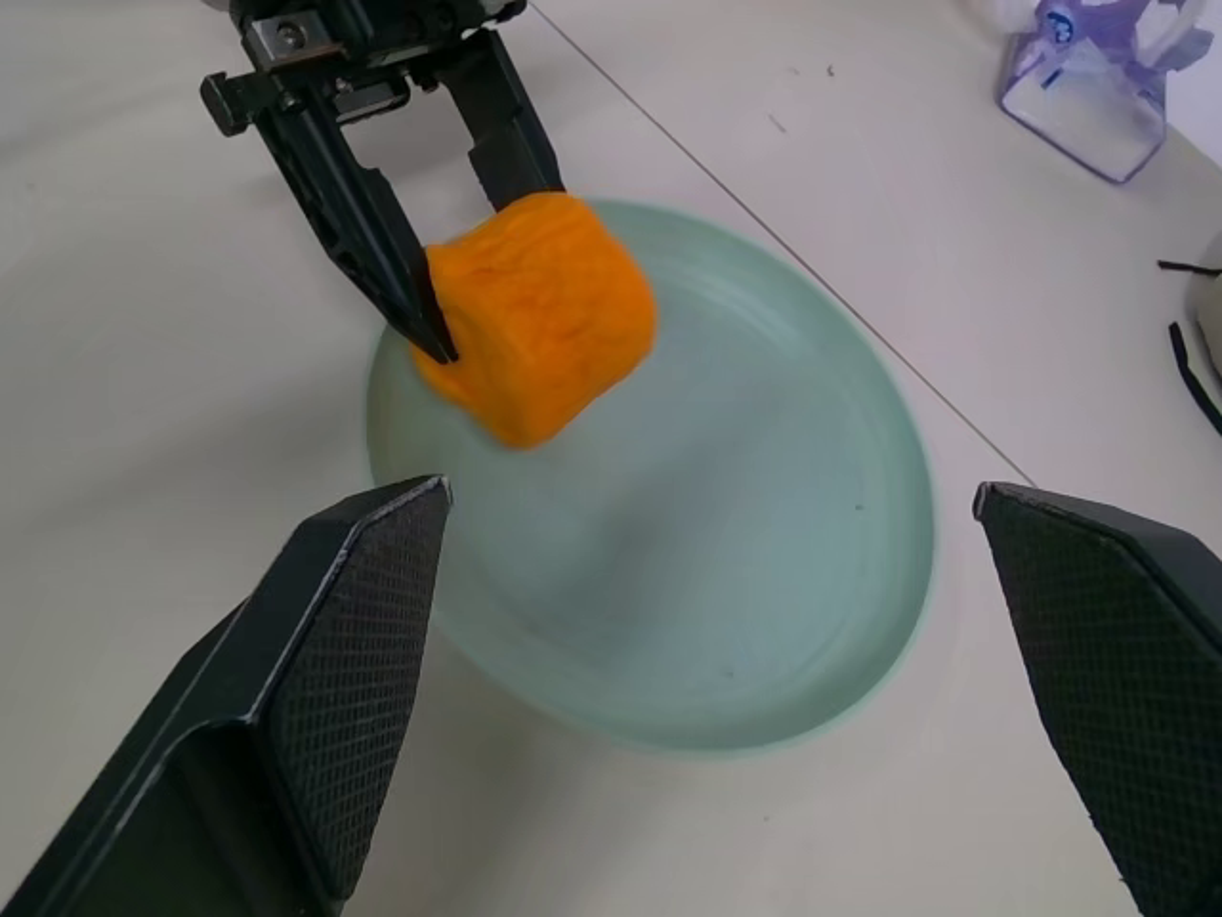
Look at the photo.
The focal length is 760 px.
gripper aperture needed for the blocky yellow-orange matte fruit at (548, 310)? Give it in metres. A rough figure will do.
About 0.07 m, judging by the image.

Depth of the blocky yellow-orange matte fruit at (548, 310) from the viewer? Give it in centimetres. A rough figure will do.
It's about 20 cm away.

